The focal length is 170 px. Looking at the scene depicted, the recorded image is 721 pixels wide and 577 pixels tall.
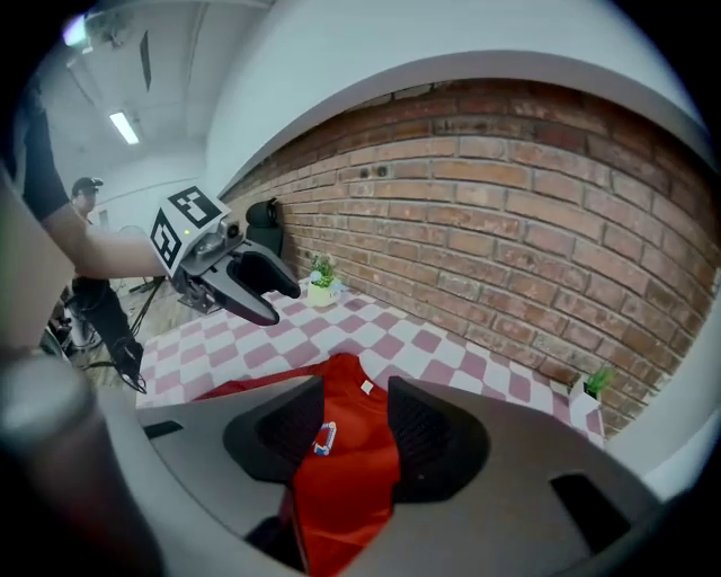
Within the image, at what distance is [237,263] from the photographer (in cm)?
19.7

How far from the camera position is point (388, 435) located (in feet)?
0.781

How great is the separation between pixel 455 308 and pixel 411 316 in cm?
14.9

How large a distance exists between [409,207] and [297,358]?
502 millimetres

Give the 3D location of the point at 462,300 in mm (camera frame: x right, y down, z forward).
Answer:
(293, 15, 424)

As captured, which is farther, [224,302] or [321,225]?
[321,225]

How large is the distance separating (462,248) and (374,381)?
1.256ft

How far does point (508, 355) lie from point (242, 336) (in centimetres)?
76.3

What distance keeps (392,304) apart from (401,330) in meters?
0.135

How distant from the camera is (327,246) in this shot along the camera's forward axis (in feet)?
2.440

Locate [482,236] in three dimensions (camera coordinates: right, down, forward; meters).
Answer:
(0.302, -0.140, 0.339)

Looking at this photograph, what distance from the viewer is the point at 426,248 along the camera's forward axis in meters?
0.450

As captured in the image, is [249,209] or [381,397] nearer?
[381,397]

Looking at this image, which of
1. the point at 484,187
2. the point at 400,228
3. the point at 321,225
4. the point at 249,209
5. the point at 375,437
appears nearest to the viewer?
the point at 375,437

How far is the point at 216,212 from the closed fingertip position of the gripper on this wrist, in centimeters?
23.0

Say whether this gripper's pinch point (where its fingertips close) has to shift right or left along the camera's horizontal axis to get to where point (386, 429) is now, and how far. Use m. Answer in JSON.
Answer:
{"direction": "right", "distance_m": 0.061}

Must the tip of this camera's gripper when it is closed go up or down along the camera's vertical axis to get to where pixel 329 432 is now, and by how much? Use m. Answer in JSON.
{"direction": "down", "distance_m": 0.183}

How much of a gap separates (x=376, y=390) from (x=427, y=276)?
339 millimetres

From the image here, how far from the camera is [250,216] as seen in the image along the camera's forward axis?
96.0 centimetres

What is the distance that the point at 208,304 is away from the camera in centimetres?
19.2

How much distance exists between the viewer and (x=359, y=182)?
517 millimetres

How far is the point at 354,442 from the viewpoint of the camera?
0.231 m

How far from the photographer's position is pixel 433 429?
59mm

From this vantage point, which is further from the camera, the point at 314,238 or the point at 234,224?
the point at 314,238

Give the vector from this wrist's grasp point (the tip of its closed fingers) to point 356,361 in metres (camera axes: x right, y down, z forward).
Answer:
(0.008, 0.099, 0.267)

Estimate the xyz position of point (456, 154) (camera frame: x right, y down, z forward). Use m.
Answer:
(0.241, -0.335, 0.304)

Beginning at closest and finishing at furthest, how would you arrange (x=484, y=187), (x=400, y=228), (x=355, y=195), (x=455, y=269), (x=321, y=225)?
1. (x=484, y=187)
2. (x=455, y=269)
3. (x=400, y=228)
4. (x=355, y=195)
5. (x=321, y=225)
